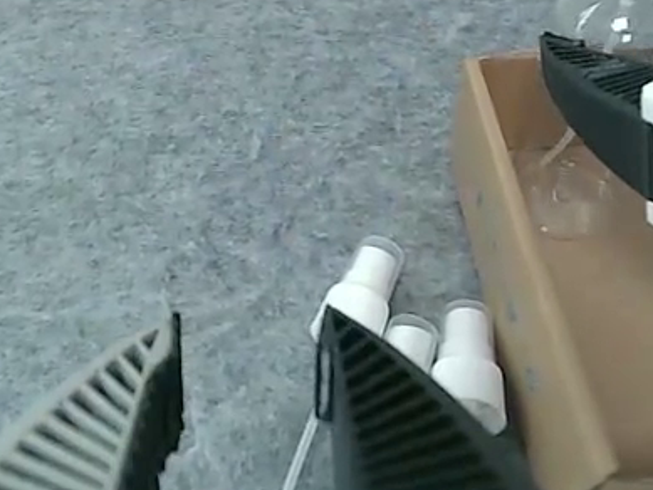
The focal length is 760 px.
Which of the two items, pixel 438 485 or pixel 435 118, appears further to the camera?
pixel 435 118

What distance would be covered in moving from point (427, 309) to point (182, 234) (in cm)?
11.1

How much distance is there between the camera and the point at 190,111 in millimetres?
376

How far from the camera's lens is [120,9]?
421 millimetres

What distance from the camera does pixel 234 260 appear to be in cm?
32.5

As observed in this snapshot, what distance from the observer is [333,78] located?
392 mm

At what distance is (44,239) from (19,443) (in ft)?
0.829

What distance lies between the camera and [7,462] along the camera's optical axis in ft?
0.294

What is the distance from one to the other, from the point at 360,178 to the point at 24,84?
185mm

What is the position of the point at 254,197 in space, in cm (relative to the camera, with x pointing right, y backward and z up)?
(-3.3, -34.6, 2.2)

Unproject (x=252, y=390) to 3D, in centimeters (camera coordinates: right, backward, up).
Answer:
(-2.8, -28.8, -5.5)

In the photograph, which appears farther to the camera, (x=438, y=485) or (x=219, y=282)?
(x=219, y=282)

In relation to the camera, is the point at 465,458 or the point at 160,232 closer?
the point at 465,458

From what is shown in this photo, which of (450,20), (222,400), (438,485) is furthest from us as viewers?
(450,20)

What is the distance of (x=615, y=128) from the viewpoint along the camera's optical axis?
0.719ft

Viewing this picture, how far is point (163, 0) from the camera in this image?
42.5 cm

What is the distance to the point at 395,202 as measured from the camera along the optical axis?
0.346 metres

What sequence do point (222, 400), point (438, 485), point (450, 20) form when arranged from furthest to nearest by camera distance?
point (450, 20)
point (222, 400)
point (438, 485)

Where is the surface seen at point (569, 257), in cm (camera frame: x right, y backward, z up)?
(9.9, -32.0, -0.5)

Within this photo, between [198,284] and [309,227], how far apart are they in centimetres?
5.6

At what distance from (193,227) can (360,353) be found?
227 millimetres

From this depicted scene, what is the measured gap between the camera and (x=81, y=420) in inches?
3.85

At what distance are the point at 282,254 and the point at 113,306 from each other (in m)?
0.075
